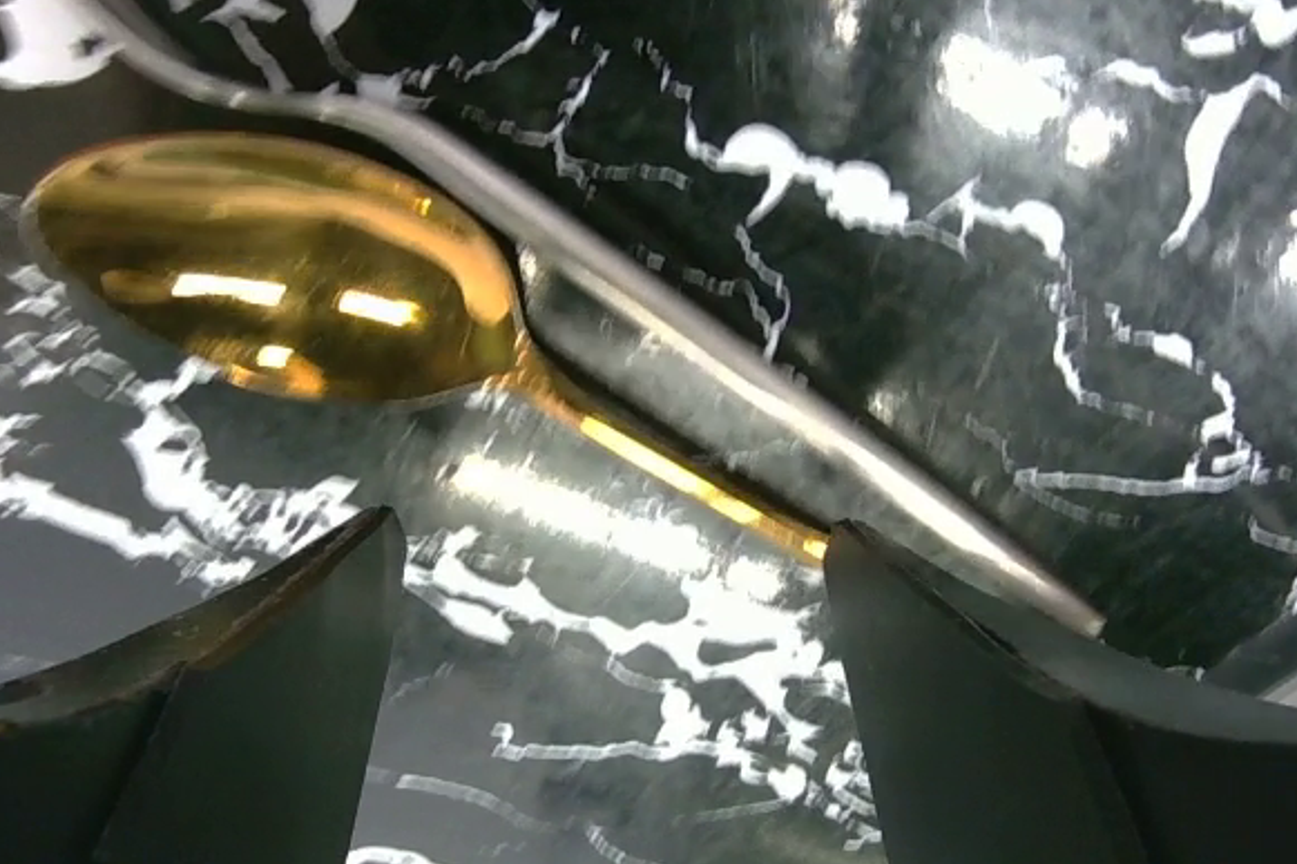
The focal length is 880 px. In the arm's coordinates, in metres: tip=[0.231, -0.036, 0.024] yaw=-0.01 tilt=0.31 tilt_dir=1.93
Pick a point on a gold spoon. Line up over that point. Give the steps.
Gold spoon: pixel (291, 262)
Spot straight below the gripper: (616, 486)
Offset right in the image ≈ -0.043 m
Offset up in the image ≈ 0.052 m
Image right, in the arm's axes = (cos(yaw), sin(yaw)) = (cos(-0.01), sin(-0.01)) = (1.000, -0.010)
Image up, in the arm's axes = (-sin(yaw), cos(yaw)) = (0.010, 1.000)
Move = offset right × image right + offset up × image up = -0.043 × (1.000, -0.010) + 0.052 × (0.010, 1.000) = (-0.042, 0.052) m
New position = tip + move = (0.231, -0.036) + (-0.042, 0.052) = (0.189, 0.016) m
Distance to move = √((-0.042)² + 0.052²) = 0.067 m
Lined up to begin with (within 0.02 m)? 0.067 ≥ 0.02, so no
